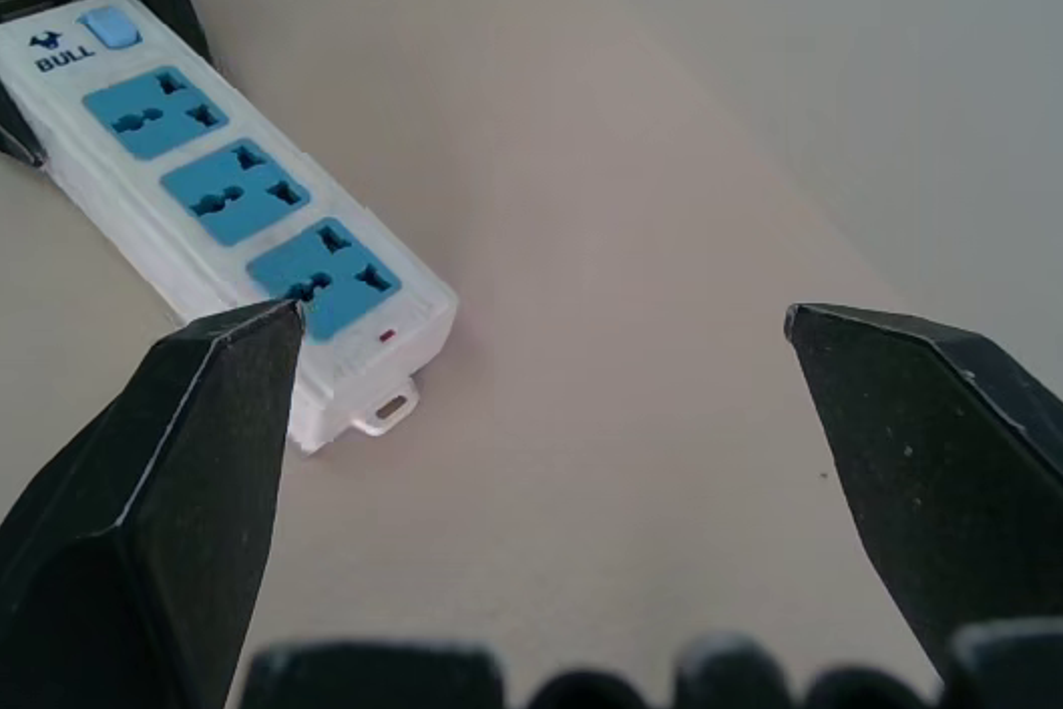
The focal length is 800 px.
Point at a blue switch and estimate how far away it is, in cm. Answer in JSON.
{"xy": [107, 23], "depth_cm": 25.8}
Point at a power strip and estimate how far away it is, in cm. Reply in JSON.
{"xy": [220, 209], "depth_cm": 23.0}
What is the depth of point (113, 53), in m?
0.25
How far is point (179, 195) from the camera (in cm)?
22.4
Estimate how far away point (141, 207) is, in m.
0.22
